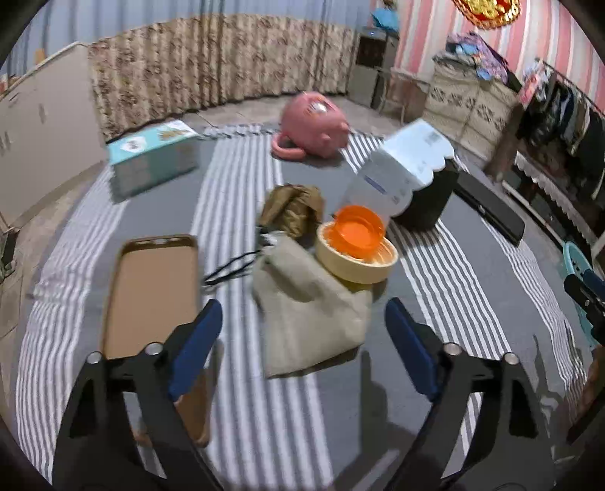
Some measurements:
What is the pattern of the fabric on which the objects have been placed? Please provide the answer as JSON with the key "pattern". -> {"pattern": "striped"}
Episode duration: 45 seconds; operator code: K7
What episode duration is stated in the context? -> The stated episode duration is 45 seconds.
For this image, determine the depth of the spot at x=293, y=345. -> About 12.4 centimetres from the camera.
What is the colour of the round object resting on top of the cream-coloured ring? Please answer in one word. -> Orange
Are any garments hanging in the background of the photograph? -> Yes, several garments are hanging on the right side of the background.
